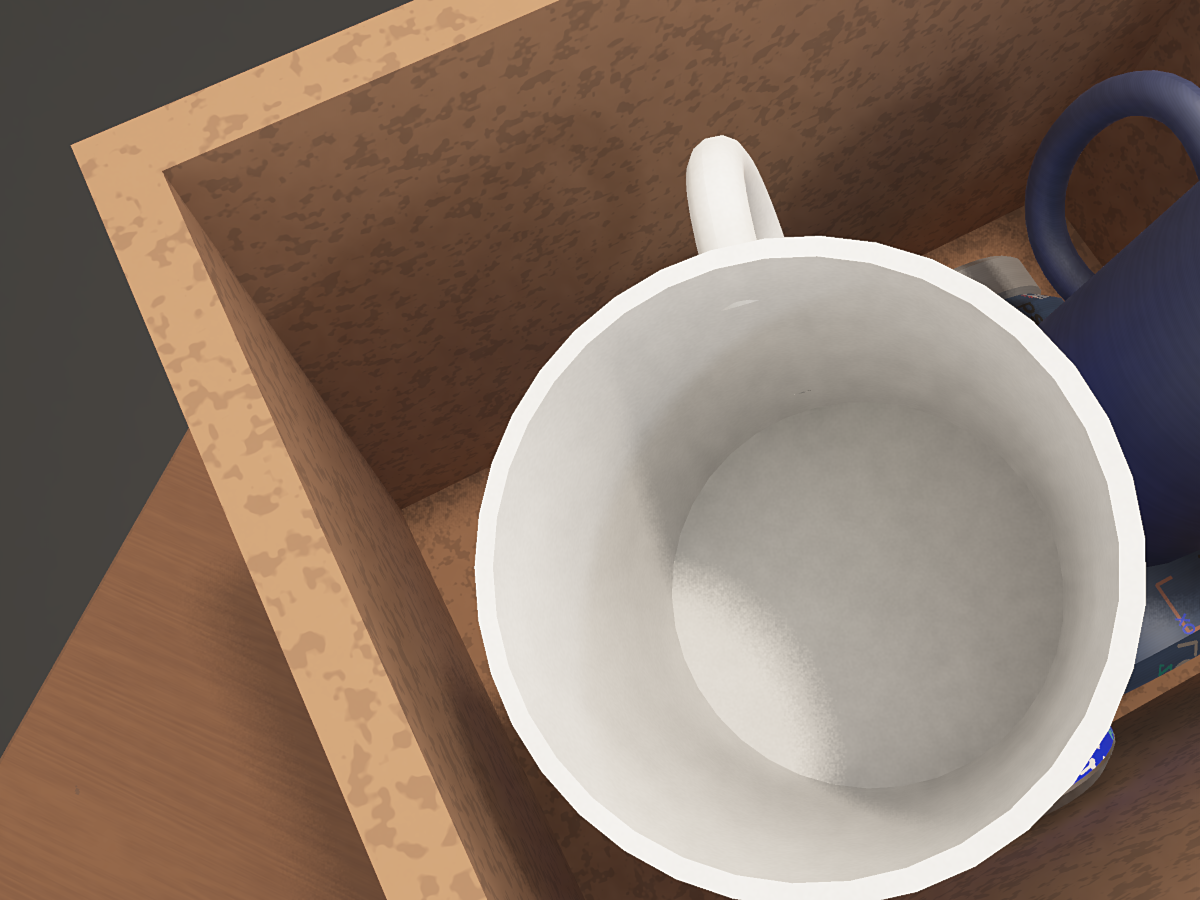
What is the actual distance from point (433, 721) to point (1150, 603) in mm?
201

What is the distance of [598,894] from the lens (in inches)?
13.84

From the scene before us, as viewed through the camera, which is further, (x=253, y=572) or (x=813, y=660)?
(x=813, y=660)

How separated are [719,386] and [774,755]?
0.288 feet

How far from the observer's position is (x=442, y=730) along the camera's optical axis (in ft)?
0.636

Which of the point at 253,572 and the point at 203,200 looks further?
the point at 203,200

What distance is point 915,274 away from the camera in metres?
0.152

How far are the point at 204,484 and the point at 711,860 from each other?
0.298m

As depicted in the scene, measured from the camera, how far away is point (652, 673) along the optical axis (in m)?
0.227

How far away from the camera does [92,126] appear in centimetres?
131.3

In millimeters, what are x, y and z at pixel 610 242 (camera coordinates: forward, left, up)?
(289, -3, 54)

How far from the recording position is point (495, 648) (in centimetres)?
16.3

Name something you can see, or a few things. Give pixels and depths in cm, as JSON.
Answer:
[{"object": "mug", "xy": [1133, 306], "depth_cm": 23.8}]

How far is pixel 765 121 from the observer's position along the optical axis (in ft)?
0.890

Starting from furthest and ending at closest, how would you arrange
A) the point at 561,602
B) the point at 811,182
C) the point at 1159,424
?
the point at 811,182 → the point at 1159,424 → the point at 561,602

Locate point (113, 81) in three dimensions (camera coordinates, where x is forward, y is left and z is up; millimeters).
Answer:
(1333, 587, 445)

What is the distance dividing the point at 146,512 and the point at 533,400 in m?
0.277

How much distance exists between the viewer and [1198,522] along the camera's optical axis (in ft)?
0.844
